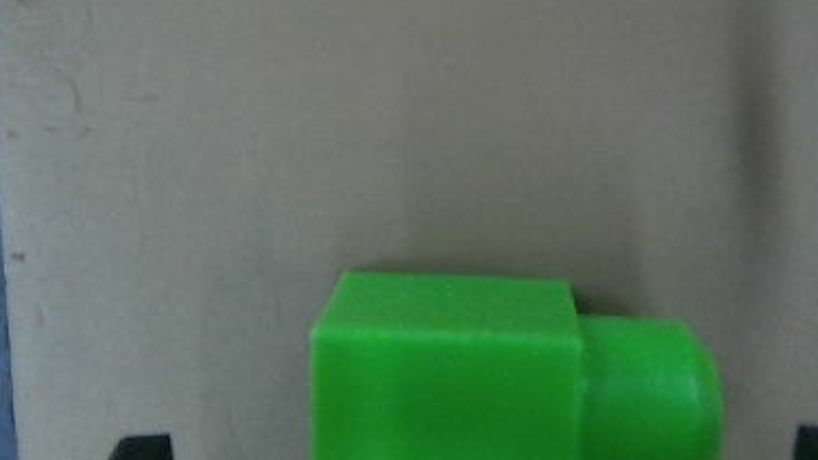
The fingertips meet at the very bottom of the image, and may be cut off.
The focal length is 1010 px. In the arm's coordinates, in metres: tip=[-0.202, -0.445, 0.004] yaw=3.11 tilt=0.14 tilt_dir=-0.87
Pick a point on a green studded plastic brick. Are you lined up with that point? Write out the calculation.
Green studded plastic brick: pixel (483, 415)
Where the gripper would land: (478, 454)
Error right in the image ~ 0.002 m
Error up in the image ~ 0.014 m
Image right, in the arm's axes = (cos(yaw), sin(yaw)) = (cos(3.11), sin(3.11)) = (-1.000, 0.032)
Image up, in the arm's axes = (-sin(yaw), cos(yaw)) = (-0.032, -1.000)
Move = error right * image right + error up * image up = 0.002 * (-1.000, 0.032) + 0.014 * (-0.032, -1.000) = (-0.002, -0.014) m
Goal = tip + move = (-0.202, -0.445) + (-0.002, -0.014) = (-0.204, -0.459) m
Distance to move = sqrt((-0.002)**2 + (-0.014)**2) = 0.014 m
Lined up (within 0.02 m)? 0.014 < 0.02, so yes
